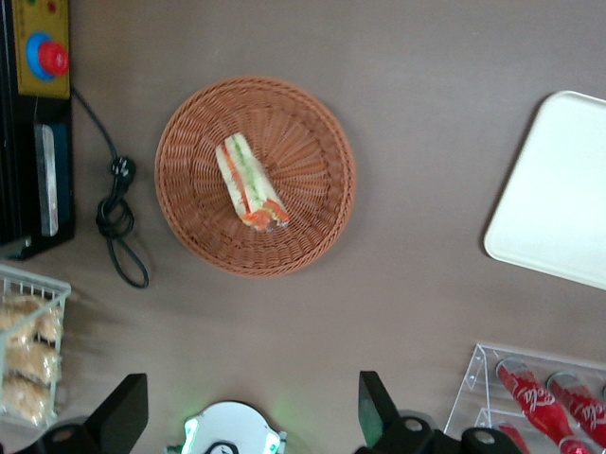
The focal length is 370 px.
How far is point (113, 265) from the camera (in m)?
0.645
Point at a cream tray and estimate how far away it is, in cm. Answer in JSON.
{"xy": [558, 189], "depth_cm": 55.9}
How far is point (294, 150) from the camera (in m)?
0.565
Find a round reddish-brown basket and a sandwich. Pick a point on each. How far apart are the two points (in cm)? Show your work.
Round reddish-brown basket: at (312, 142), depth ≈ 56.1 cm
Sandwich: at (249, 181), depth ≈ 49.4 cm
Offset in the image plane ≈ 11.0 cm
Depth offset = 56.1 − 49.4 = 6.7 cm
Straight-line distance = √(offset in the image plane² + depth offset²) = √(11.0² + 6.7²) = 12.9 cm
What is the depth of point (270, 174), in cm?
57.4
